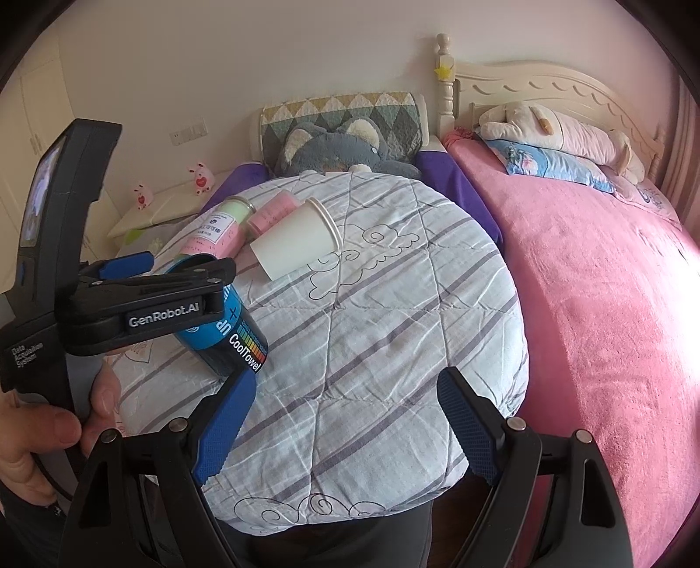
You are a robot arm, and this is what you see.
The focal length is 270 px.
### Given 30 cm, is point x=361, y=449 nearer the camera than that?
yes

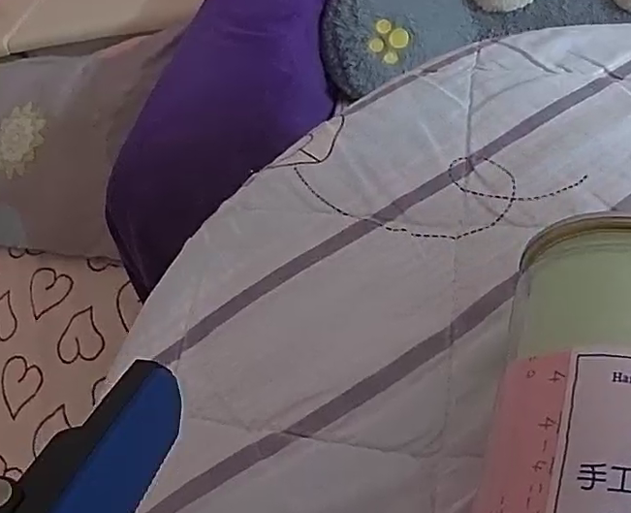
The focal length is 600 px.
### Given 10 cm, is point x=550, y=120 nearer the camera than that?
no

